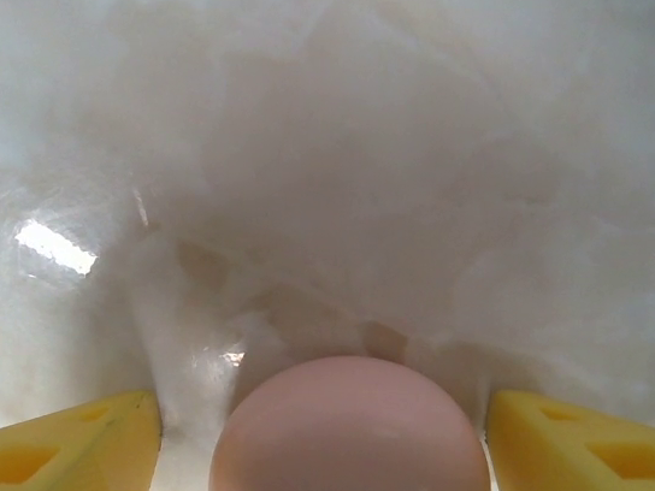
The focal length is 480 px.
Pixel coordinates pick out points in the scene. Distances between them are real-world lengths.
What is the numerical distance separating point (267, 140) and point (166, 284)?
1.24 inches

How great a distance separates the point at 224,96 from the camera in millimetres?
74

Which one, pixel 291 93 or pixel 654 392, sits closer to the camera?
pixel 291 93

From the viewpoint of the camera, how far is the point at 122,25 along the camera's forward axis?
70 millimetres

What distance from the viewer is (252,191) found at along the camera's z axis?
0.258 ft

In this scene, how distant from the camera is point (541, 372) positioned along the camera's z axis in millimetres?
92

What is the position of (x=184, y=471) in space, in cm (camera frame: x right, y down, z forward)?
(-2.9, 4.7, 9.8)

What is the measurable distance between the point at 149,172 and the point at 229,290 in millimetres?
24

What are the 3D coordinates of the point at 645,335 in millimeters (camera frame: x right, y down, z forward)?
(60, 17, 90)

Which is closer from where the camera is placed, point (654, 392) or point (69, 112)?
point (69, 112)

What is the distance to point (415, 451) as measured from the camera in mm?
73

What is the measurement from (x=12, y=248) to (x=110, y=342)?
23mm

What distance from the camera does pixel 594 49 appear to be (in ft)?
0.239

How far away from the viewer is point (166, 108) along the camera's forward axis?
74mm

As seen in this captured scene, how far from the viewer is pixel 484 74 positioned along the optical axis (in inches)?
2.90

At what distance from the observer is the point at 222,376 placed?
0.296 ft

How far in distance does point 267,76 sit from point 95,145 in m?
0.030

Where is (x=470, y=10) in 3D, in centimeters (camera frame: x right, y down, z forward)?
(2.2, -3.6, 7.1)

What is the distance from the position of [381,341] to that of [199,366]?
0.113 feet

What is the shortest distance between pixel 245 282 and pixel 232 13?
4.4 centimetres
